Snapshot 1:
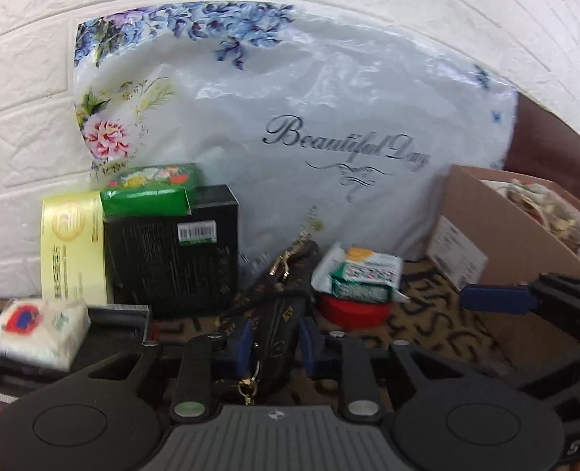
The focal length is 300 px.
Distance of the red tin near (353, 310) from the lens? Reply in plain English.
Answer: The red tin near (353, 310) has a depth from the camera of 233 millimetres.
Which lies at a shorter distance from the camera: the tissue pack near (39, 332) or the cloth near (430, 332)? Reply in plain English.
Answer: Of the tissue pack near (39, 332) and the cloth near (430, 332), the camera is closer to the tissue pack.
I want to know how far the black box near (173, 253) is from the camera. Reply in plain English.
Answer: From the look of it, the black box near (173, 253) is 206 millimetres from the camera.
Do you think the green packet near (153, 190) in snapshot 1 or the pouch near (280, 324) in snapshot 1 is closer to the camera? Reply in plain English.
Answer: Comparing the green packet near (153, 190) in snapshot 1 and the pouch near (280, 324) in snapshot 1, the smaller distance from the camera belongs to the pouch.
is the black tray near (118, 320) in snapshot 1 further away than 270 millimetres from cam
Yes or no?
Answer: no
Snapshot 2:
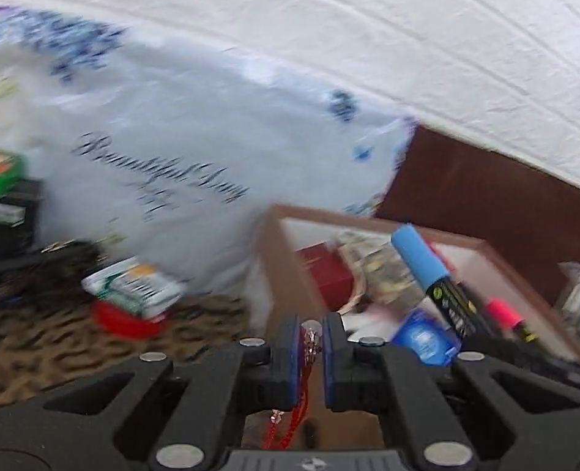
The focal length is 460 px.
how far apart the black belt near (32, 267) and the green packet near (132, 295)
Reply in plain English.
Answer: Straight-line distance, the black belt near (32, 267) to the green packet near (132, 295): 96 millimetres.
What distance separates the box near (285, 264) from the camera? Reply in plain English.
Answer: The camera is separated from the box near (285, 264) by 393 millimetres.
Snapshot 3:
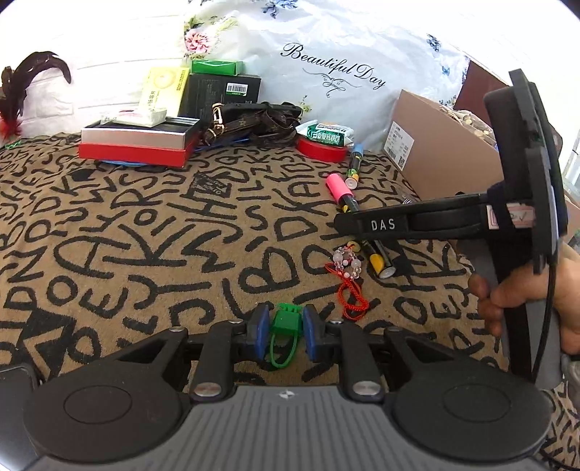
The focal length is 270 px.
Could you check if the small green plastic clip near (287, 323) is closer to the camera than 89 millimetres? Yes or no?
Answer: no
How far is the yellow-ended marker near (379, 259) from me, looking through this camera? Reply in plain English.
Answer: The camera's distance to the yellow-ended marker near (379, 259) comes out to 200 millimetres.
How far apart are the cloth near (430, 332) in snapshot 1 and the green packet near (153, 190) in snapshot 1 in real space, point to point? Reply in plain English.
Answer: The actual distance between the cloth near (430, 332) in snapshot 1 and the green packet near (153, 190) in snapshot 1 is close to 250 millimetres.
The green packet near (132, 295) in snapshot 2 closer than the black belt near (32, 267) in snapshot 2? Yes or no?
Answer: no
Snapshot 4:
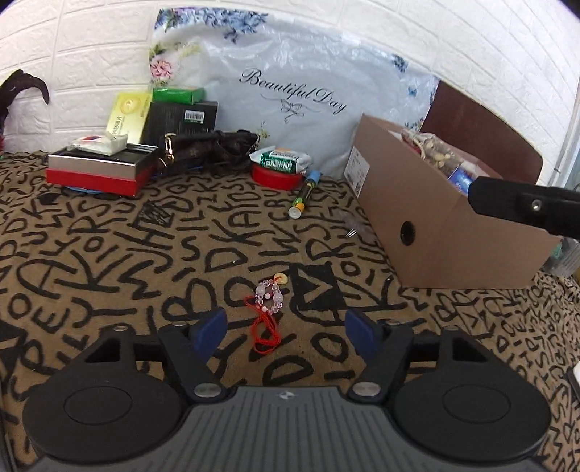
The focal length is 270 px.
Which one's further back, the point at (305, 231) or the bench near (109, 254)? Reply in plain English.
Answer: Out of the point at (305, 231) and the bench near (109, 254), the one further from the camera is the point at (305, 231).
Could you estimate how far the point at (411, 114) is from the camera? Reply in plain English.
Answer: The camera sees the point at (411, 114) at a depth of 399 millimetres.
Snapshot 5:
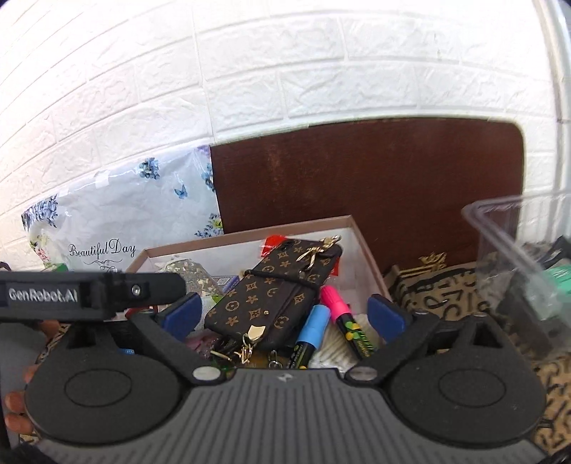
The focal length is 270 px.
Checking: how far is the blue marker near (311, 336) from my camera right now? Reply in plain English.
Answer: The blue marker near (311, 336) has a depth from the camera of 194 millimetres.
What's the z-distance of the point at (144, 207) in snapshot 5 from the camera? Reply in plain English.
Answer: The distance from the camera to the point at (144, 207) in snapshot 5 is 340 millimetres.
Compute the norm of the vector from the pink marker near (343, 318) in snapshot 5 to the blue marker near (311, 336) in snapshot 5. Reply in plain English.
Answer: Going straight from the pink marker near (343, 318) in snapshot 5 to the blue marker near (311, 336) in snapshot 5 covers 33 millimetres.
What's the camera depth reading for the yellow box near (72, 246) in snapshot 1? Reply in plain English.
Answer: The yellow box near (72, 246) in snapshot 1 lies at roughly 193 millimetres from the camera.
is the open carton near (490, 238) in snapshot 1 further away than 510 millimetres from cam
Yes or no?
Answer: no
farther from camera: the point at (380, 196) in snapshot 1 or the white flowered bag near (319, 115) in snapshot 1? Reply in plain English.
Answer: Of the point at (380, 196) in snapshot 1 and the white flowered bag near (319, 115) in snapshot 1, the more remote from the camera is the point at (380, 196) in snapshot 1.
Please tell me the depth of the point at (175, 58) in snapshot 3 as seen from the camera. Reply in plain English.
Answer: Along the camera's viewing axis, the point at (175, 58) in snapshot 3 is 318 millimetres out.
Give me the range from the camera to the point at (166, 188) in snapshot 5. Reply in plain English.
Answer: From where the picture was taken, the point at (166, 188) in snapshot 5 is about 330 millimetres away.
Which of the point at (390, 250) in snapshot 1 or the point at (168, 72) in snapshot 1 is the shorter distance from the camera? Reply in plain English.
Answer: Of the point at (390, 250) in snapshot 1 and the point at (168, 72) in snapshot 1, nearest the camera position is the point at (168, 72) in snapshot 1.
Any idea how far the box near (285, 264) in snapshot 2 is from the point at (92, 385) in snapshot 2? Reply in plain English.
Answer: The box near (285, 264) in snapshot 2 and the point at (92, 385) in snapshot 2 are 313 millimetres apart.
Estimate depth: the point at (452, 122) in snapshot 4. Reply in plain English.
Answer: The camera's distance to the point at (452, 122) in snapshot 4 comes out to 413 millimetres.
